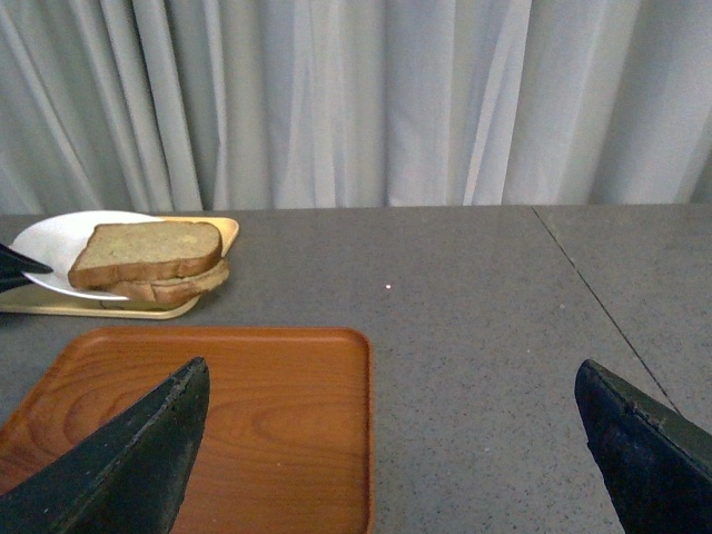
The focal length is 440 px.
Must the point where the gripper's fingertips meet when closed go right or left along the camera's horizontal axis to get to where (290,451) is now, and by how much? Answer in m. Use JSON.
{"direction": "left", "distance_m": 0.060}

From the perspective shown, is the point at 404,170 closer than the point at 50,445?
No

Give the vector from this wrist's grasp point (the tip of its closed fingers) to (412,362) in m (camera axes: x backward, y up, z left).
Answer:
(-0.330, -0.065, -0.046)

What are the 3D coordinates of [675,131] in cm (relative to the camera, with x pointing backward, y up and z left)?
(-62.5, 20.0, -45.5)

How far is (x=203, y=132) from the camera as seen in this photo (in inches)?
25.86

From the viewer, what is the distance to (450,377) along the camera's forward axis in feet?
1.353

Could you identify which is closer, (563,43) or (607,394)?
(607,394)

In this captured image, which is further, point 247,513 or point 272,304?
point 272,304

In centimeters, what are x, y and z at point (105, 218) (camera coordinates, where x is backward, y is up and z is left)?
(-62.4, 7.6, 35.7)

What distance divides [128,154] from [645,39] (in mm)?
746

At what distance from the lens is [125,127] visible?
63.6cm

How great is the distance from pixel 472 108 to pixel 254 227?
0.357 m

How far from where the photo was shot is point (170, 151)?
0.659m

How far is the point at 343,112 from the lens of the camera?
2.071ft

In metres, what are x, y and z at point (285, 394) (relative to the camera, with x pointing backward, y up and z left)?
(-0.396, -0.109, 0.064)

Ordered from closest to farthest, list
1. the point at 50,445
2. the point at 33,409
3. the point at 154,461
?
the point at 154,461, the point at 50,445, the point at 33,409

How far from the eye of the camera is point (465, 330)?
46.8 centimetres

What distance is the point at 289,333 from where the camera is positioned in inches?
18.13

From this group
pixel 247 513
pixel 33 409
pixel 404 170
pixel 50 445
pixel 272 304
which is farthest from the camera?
pixel 404 170

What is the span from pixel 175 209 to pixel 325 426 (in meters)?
0.502

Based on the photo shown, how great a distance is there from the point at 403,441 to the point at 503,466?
78 mm

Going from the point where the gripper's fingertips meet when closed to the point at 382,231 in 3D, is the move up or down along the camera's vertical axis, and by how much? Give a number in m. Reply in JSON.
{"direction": "up", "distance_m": 0.082}

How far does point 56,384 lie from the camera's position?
16.13 inches

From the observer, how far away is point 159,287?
45.9cm

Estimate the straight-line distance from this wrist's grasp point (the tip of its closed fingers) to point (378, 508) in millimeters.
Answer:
255

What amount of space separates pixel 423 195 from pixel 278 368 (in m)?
0.383

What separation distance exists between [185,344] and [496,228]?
0.458 metres
